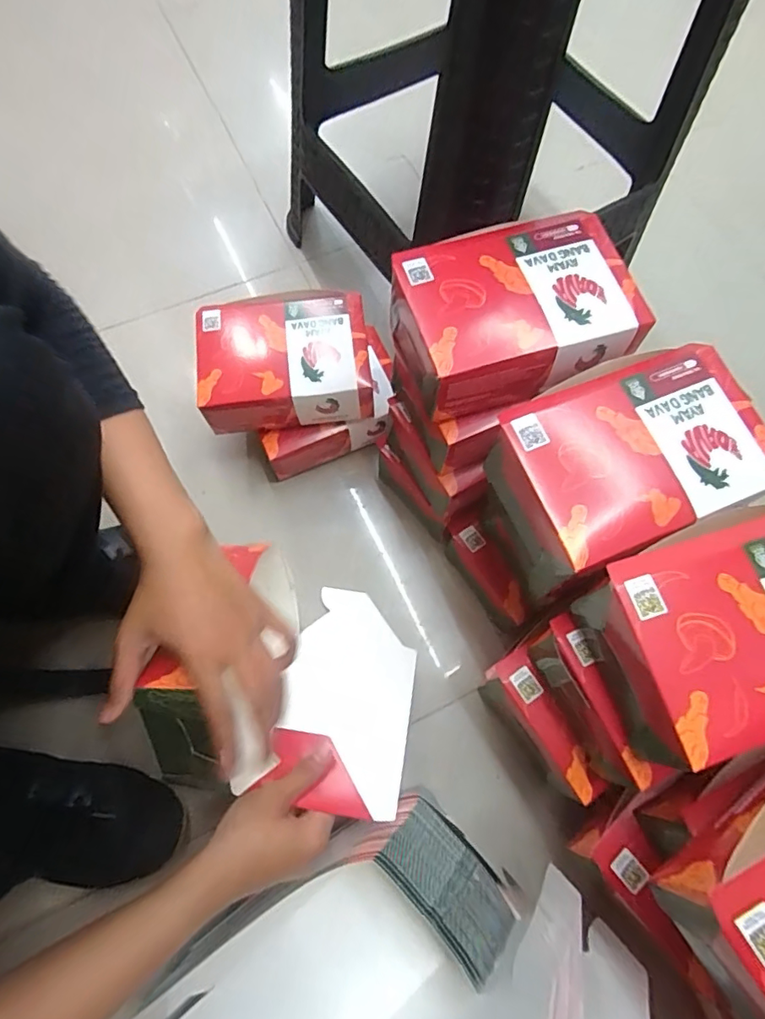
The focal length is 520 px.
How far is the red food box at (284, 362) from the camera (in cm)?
54.6
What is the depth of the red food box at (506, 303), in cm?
41.2
